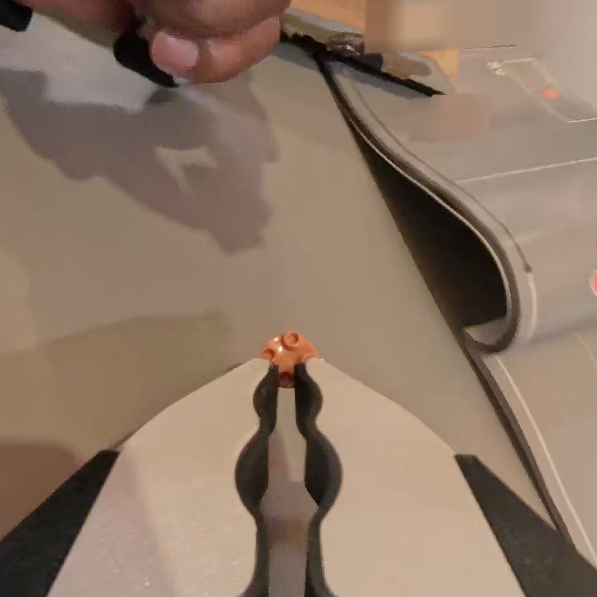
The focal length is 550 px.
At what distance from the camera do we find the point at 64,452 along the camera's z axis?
6.01 inches

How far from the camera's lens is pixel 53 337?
171mm

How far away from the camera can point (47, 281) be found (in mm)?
181

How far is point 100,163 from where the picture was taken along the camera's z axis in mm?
212

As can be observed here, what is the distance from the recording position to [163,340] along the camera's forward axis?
0.181 metres

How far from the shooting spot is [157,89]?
0.239 m

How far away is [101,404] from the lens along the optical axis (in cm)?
16.4

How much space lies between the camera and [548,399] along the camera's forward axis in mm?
206
